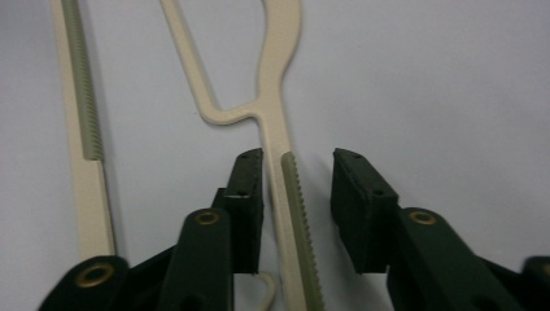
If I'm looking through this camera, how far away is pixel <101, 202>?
The depth is 94 mm.

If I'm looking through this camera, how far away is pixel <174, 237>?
The depth is 90 mm.

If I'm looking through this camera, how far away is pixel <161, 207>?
The depth is 94 mm.

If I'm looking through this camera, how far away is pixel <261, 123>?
The depth is 120 mm.

